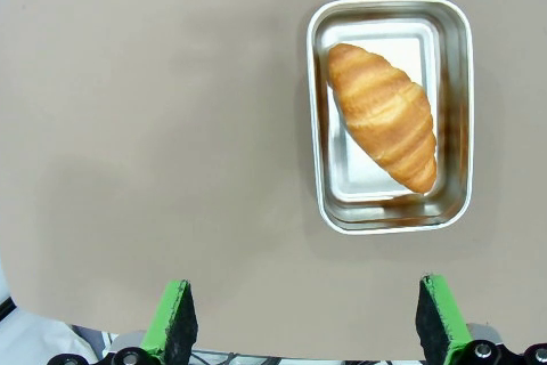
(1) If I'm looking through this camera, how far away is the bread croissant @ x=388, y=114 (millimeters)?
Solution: It's 309 mm away.
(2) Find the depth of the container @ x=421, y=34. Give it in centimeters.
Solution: 33.5 cm from the camera.
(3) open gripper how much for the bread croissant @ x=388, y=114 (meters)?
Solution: Maybe 0.066 m.
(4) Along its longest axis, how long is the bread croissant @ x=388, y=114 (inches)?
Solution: About 5.0 in, I think.
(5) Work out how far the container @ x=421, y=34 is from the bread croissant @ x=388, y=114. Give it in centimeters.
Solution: Looks like 8.9 cm.
